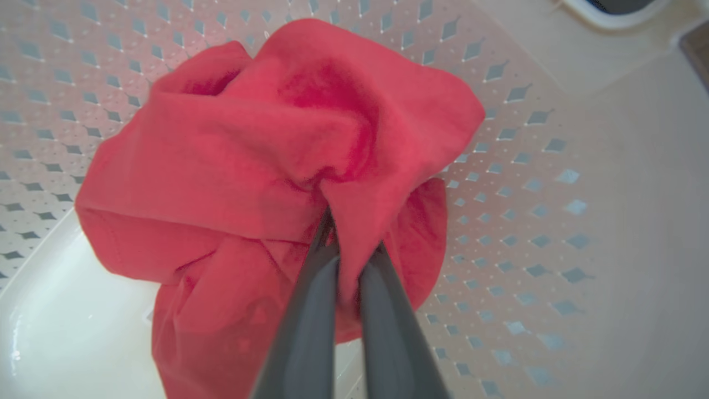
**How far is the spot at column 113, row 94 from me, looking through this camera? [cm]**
around 12.8 cm

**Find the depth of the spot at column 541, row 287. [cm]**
around 10.1 cm

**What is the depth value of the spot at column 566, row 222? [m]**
around 0.100 m

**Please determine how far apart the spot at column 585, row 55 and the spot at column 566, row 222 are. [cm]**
around 5.8 cm

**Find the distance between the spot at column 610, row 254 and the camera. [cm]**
around 8.5 cm

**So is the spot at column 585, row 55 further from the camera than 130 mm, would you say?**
nope

